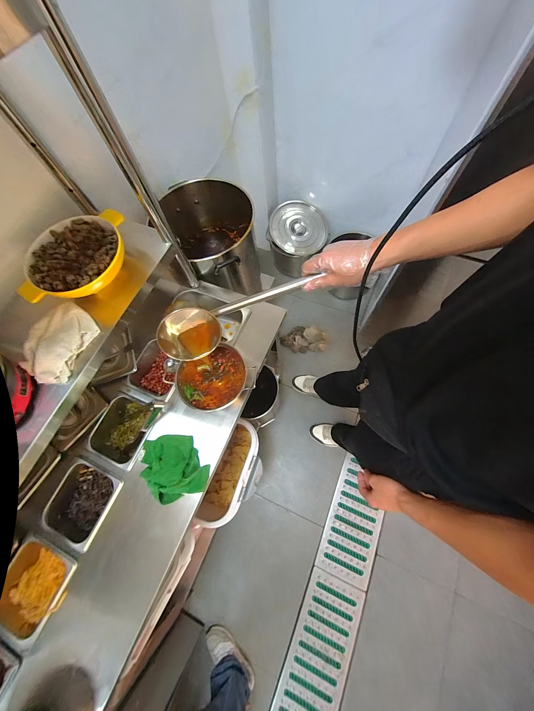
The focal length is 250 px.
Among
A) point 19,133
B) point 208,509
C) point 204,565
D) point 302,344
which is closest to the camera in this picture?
point 19,133

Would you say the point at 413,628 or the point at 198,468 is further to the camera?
the point at 413,628

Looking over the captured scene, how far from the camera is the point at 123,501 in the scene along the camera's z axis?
0.629 meters

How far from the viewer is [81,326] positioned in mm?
562

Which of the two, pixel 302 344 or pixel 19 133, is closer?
pixel 19 133

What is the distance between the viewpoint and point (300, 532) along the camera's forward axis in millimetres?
1227

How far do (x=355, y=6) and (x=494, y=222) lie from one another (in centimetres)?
105.3

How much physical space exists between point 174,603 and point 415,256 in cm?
148.3

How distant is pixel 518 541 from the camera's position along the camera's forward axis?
293mm

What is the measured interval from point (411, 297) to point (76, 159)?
1.599 meters

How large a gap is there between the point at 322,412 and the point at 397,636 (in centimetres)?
97.7

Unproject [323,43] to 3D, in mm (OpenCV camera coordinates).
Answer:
(204, -1135, 917)

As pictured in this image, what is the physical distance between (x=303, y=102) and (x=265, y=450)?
1.648 meters

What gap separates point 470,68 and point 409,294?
0.895 m

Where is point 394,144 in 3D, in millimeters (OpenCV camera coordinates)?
(554, -922, 1100)

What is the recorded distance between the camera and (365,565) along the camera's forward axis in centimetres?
115.7

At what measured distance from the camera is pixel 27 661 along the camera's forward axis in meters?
0.546

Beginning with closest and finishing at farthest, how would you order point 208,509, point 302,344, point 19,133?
point 19,133 < point 208,509 < point 302,344

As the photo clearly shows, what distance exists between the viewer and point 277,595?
3.755 ft

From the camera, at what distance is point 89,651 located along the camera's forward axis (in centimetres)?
53.7

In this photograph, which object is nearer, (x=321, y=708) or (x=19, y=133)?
(x=19, y=133)

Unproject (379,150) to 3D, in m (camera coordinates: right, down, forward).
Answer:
(0.508, -0.921, 1.134)

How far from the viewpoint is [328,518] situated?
4.044 feet
